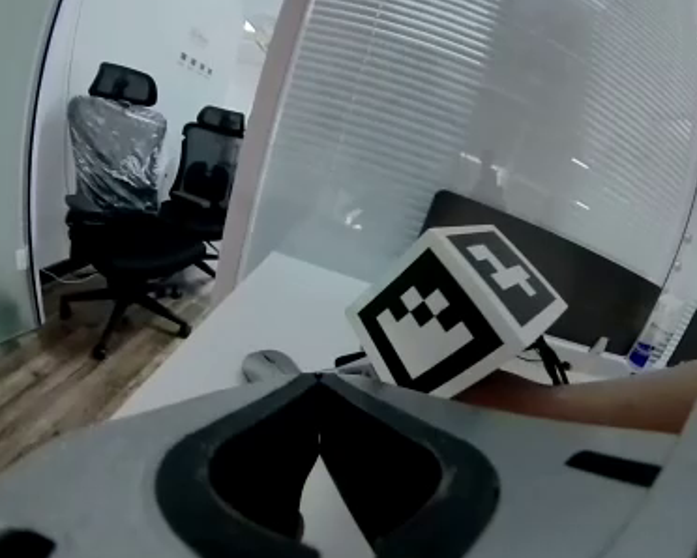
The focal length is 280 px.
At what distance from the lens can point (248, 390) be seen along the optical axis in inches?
3.66

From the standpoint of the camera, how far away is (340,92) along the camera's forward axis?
0.532 metres

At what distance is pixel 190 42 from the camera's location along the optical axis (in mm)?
1418

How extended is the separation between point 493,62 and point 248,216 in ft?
2.195

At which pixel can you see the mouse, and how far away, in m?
[268, 367], 0.296 m

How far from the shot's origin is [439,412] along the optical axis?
83mm

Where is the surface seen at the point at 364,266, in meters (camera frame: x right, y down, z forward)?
(0.037, -0.028, 0.660)

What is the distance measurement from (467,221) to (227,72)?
2664 mm

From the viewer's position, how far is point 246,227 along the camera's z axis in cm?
62.2

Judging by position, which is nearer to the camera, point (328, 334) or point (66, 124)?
point (328, 334)

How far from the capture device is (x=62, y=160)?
2.938 ft

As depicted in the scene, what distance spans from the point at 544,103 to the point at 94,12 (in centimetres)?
186.9

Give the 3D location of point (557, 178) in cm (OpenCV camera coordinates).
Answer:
(50.5, -22.2, 57.7)

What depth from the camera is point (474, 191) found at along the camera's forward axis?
59.7 cm

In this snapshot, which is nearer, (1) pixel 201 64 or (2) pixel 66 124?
(2) pixel 66 124

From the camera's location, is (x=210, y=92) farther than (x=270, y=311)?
Yes

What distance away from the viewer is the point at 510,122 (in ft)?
1.775

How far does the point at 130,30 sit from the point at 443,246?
198.3 cm
